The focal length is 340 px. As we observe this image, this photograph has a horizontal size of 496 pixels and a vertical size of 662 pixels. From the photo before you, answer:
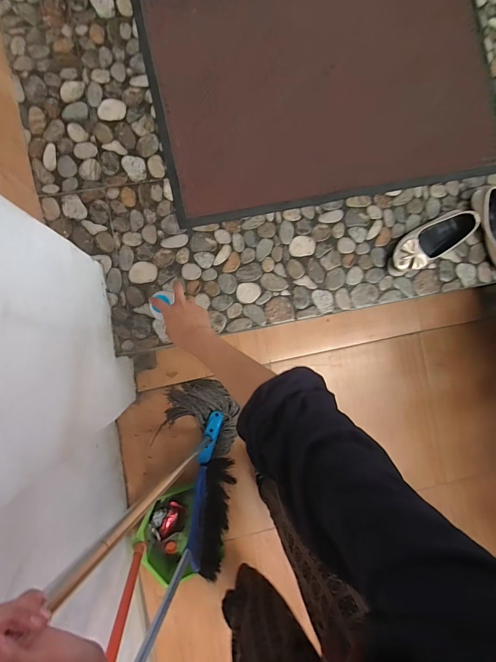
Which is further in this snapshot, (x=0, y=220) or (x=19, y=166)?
(x=19, y=166)

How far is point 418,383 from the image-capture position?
1113mm

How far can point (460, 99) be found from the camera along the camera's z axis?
0.87 metres

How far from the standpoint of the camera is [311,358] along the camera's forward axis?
1051 millimetres

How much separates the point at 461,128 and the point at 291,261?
0.55 meters

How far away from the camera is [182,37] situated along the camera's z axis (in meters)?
0.84

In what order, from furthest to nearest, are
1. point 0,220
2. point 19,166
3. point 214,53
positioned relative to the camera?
point 214,53, point 19,166, point 0,220

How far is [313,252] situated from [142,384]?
0.60m

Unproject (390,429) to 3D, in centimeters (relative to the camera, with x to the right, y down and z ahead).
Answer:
(46.8, 32.4, 112.9)

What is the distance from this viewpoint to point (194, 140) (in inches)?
33.34

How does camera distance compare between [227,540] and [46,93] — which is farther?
[227,540]

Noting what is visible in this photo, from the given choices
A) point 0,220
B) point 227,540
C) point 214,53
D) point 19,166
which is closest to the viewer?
point 0,220

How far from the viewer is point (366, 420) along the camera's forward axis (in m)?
1.11

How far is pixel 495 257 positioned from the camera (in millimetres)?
872

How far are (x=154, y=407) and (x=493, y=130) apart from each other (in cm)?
117.2

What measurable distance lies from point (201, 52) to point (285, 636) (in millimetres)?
1274

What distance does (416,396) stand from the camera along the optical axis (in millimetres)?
1118

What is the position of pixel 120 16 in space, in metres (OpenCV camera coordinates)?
(-0.311, -0.763, 0.833)

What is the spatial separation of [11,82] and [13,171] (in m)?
0.23

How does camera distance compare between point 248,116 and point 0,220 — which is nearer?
point 0,220

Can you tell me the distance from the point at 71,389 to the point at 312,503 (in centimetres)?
45.3

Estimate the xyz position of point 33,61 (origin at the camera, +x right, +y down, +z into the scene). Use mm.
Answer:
(-508, -638, 812)

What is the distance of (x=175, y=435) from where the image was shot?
106.2 centimetres
